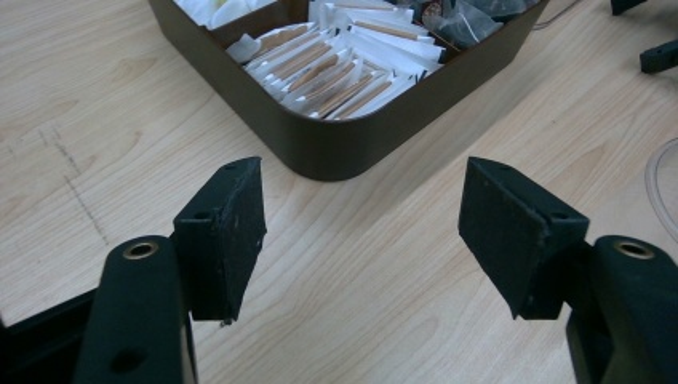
Is it more than 0.086 meters from the camera to the brown box located at (x=336, y=148)? Yes or no? yes
When you look at this picture and think about how far things are from the camera, which would you say is nearer, the point at (x=75, y=119) or the point at (x=574, y=72)? point at (x=75, y=119)
The point at (x=307, y=135) is how far from the camera, in m? Just the number. 0.193
Tell me the distance from the camera to the point at (x=656, y=159). Use m. Just the number. 0.259
Find out if the point at (x=267, y=348) is farther than 0.24 meters from the camera
Yes or no? no
Quick check: how far is the brown box located at (x=336, y=148) from the point at (x=307, y=135), in m? Just the number. 0.019
From the viewpoint of this shot, is the point at (x=146, y=132) under 0.6 meters away? Yes or no? yes
